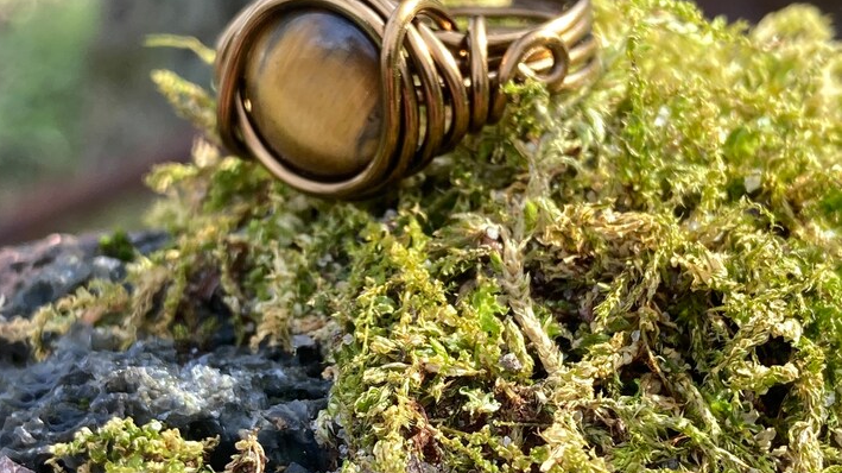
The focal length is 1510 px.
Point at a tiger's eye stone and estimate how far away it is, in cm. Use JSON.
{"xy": [316, 92], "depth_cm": 9.1}
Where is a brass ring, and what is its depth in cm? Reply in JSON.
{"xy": [394, 63], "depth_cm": 8.7}
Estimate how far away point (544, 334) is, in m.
0.083
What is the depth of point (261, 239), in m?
0.094
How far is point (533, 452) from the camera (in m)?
0.078
